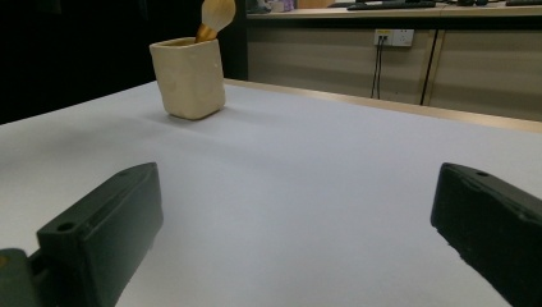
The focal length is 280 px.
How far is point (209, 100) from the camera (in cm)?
42.0
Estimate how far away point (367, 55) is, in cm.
138.9
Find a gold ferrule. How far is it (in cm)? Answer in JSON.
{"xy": [206, 35], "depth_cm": 39.9}
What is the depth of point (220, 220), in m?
0.23
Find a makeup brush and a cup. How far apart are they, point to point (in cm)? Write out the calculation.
Makeup brush: pixel (220, 19), depth ~ 38.7 cm
Cup: pixel (187, 62), depth ~ 37.5 cm
Offset in the image plane ~ 7.6 cm
Depth offset = 38.7 - 37.5 = 1.2 cm
Straight-line distance = sqrt(offset in the image plane**2 + depth offset**2) = sqrt(7.6**2 + 1.2**2) = 7.7 cm
